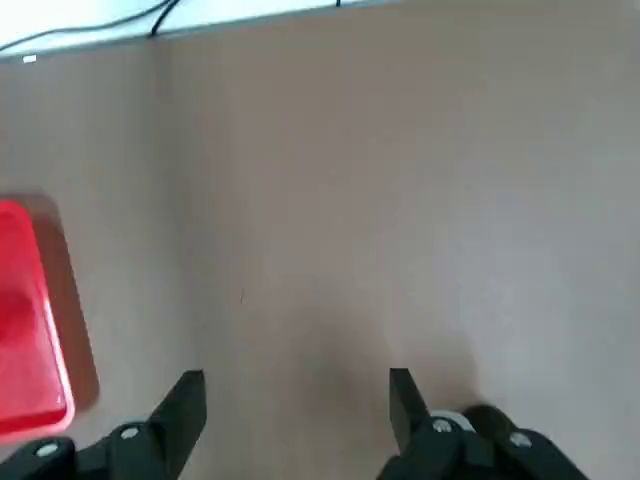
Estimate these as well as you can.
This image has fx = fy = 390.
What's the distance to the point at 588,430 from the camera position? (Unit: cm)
Maybe 59.6 cm.
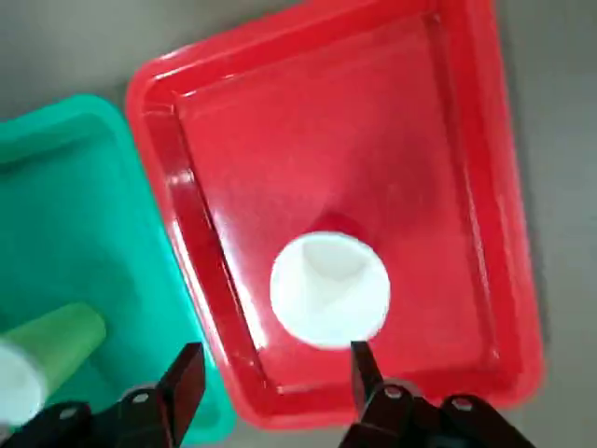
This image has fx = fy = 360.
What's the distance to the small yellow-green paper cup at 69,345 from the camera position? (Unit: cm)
Maybe 31.9 cm.
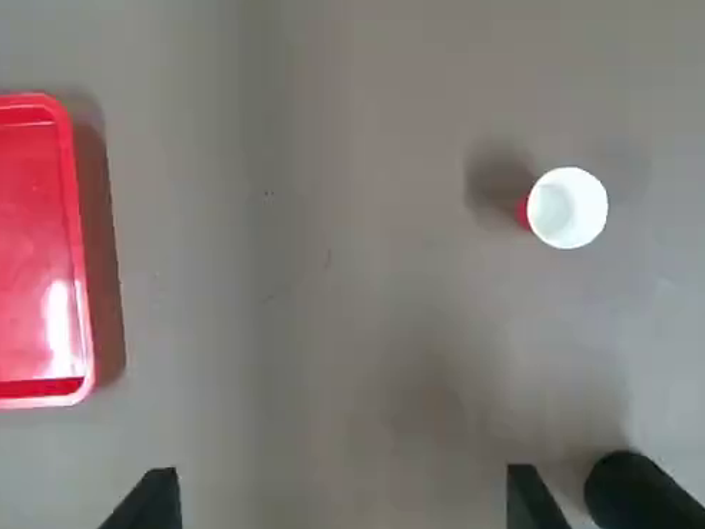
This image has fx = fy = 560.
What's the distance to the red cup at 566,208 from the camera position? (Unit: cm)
Maybe 54.8 cm.
